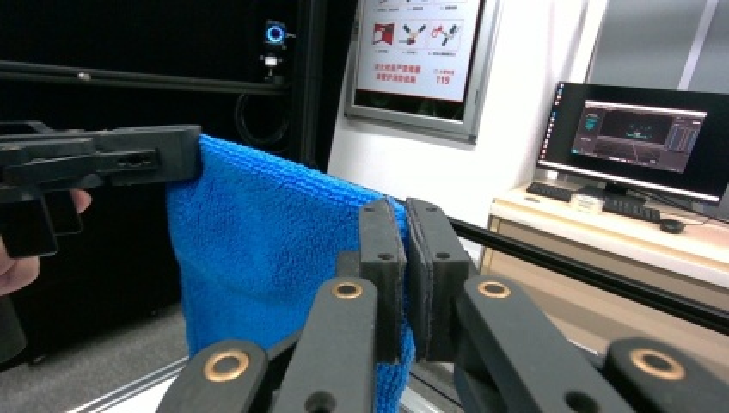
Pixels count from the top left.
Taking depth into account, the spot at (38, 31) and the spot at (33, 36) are 0.02 meters apart.
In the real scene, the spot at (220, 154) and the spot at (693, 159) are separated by 1.62 meters, point to point.
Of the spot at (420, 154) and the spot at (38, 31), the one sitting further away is the spot at (420, 154).
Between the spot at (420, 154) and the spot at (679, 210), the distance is 0.97 meters.
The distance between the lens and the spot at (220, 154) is 0.17 meters.
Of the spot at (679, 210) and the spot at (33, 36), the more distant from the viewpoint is the spot at (679, 210).
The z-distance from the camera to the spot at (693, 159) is 1.26 meters.
